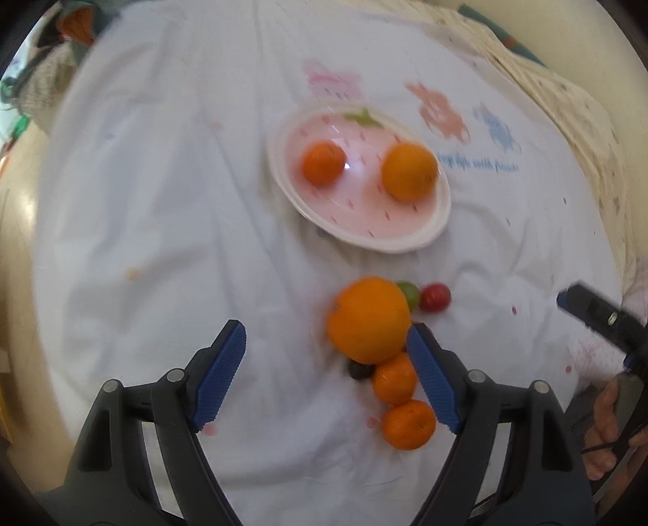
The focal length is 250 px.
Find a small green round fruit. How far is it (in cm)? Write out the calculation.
Pixel: (412, 294)
Edges: (404, 280), (417, 306)
Apparent size = sqrt((417 - 404)^2 + (306 - 280)^2) = 29 px
True size ≈ 2.6 cm
Depth = focal length * true size / apparent size = 250 * 2.6 / 29 = 22.4 cm
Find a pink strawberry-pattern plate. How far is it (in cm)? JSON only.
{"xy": [356, 211], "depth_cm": 24.2}
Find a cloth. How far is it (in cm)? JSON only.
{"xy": [167, 232], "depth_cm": 16.6}
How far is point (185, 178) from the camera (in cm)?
18.7
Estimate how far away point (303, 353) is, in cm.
17.8
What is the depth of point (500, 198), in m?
0.29
